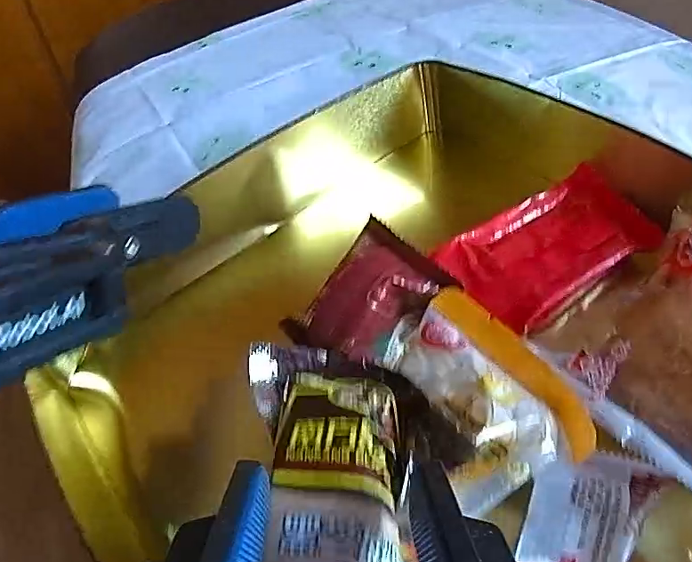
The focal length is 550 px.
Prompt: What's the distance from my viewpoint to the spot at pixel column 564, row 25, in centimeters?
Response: 44.7 cm

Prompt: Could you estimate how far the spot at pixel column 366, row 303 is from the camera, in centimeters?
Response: 20.2 cm

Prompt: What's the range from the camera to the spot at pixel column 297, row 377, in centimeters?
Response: 16.8 cm

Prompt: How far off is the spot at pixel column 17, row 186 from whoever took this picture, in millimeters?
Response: 1075 mm

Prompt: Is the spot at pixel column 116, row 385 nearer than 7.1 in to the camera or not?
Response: no

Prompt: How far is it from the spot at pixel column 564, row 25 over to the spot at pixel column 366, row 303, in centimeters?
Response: 40.4 cm

